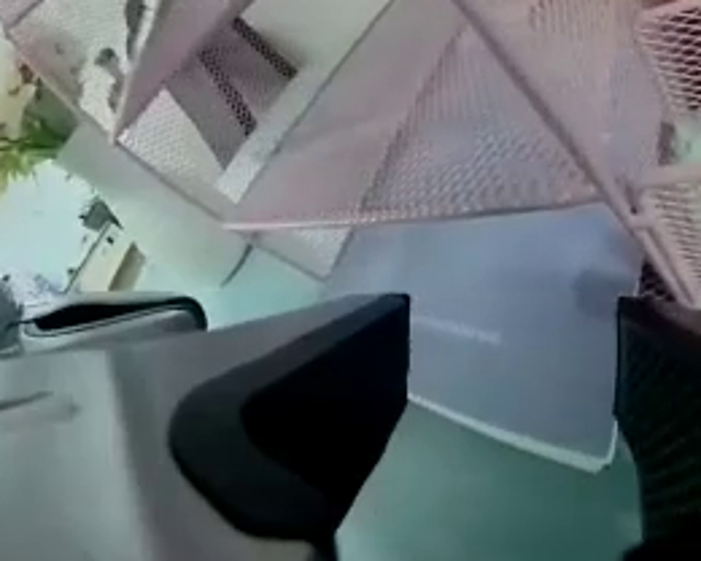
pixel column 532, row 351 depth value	0.161m
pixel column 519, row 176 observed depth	0.094m
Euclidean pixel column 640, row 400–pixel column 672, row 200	0.047m
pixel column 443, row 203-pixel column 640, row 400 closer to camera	pixel column 640, row 400
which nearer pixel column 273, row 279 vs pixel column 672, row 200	pixel column 672, row 200
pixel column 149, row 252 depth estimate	0.446m
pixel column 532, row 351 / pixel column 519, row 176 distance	0.091m
